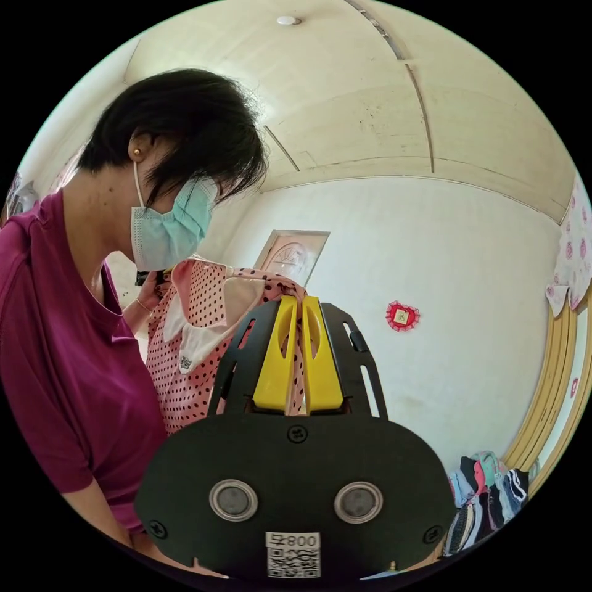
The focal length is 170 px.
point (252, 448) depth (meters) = 0.040
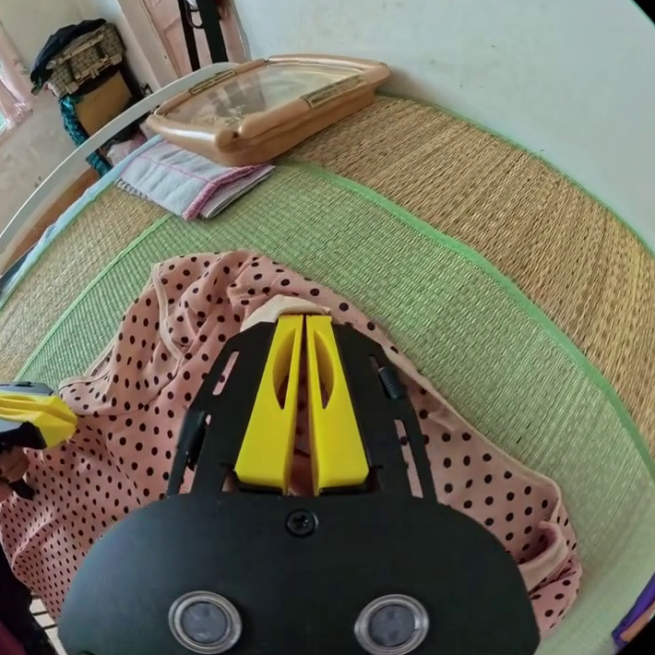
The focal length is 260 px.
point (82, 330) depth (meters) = 0.238
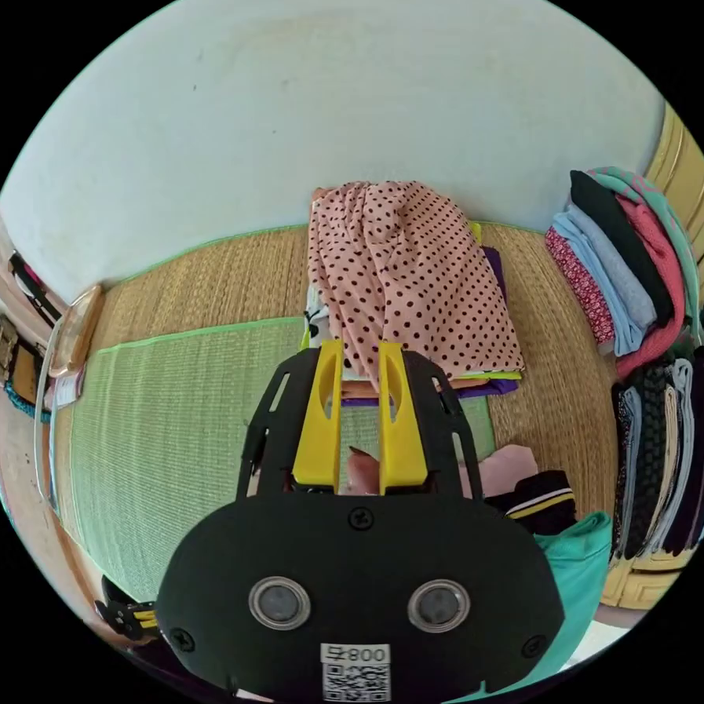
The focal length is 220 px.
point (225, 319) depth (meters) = 0.407
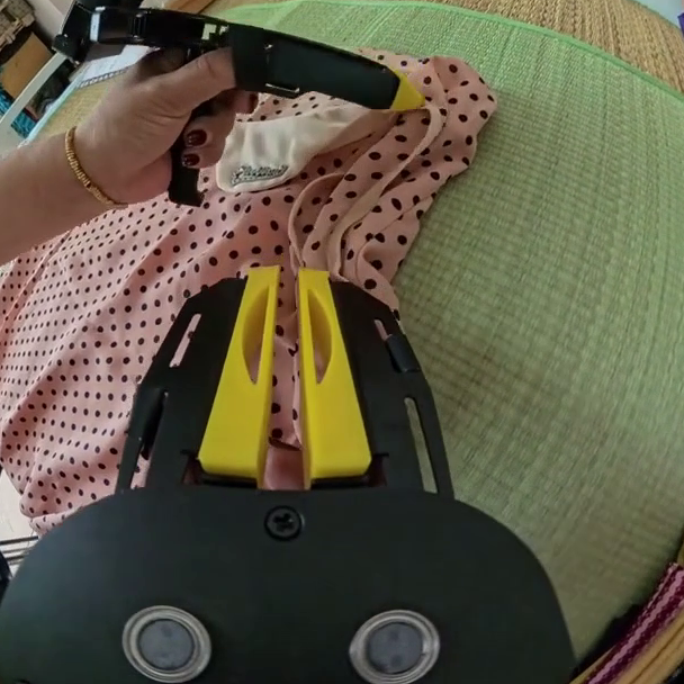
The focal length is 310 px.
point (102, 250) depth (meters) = 0.251
